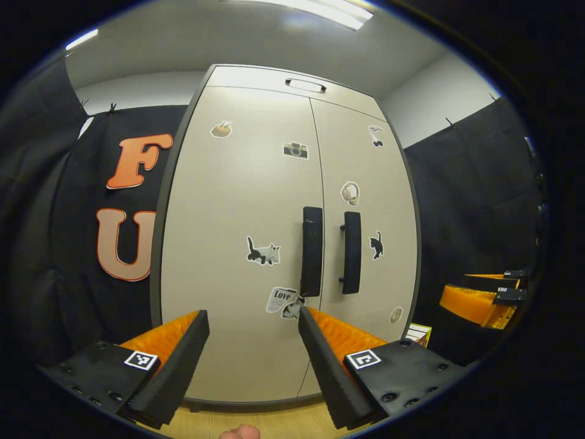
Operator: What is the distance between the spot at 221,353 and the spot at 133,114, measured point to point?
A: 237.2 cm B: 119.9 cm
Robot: B
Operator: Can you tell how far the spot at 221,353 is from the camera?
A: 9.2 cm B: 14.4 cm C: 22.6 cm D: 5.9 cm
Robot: C
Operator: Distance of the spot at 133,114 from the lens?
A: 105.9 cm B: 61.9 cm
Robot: B
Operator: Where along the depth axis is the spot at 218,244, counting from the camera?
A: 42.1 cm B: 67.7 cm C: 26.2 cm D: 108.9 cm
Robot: C
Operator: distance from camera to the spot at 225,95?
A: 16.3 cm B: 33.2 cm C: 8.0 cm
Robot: B
